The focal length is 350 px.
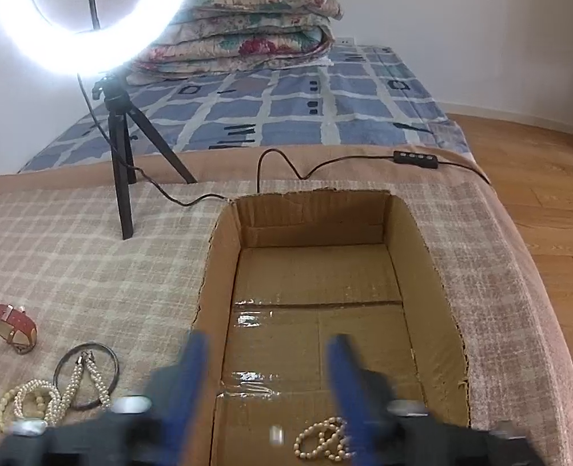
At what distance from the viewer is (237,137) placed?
64.7 centimetres

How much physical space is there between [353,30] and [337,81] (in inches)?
26.74

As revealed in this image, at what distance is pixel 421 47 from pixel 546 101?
74.8 cm

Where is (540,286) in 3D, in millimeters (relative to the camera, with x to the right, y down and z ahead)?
(292, 57, 323)

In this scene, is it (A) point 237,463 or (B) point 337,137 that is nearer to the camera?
(A) point 237,463

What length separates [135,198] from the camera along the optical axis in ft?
1.564

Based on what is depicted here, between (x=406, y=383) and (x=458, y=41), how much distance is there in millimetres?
1598

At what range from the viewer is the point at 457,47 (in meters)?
1.310

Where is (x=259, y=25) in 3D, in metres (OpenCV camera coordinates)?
(-0.073, -0.637, 0.946)

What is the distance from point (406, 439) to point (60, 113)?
1.105 meters

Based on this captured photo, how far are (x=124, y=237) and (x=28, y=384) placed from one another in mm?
220

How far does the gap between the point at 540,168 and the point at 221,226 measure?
137.6cm

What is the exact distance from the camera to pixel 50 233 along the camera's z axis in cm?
43.2

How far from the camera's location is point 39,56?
313 millimetres

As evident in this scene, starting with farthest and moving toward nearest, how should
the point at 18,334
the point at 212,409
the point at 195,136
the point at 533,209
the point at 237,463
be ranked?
the point at 533,209 > the point at 195,136 > the point at 18,334 > the point at 212,409 > the point at 237,463

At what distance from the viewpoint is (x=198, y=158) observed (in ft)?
1.806

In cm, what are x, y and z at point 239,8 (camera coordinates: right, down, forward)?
(-12.9, -67.3, 89.3)

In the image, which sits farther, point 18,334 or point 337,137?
point 337,137

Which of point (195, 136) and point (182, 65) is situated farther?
point (182, 65)

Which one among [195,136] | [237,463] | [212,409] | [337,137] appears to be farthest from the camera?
[195,136]

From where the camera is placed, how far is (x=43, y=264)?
38.1 cm

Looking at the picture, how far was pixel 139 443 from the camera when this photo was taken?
60 millimetres

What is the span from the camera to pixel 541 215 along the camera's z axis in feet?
2.996
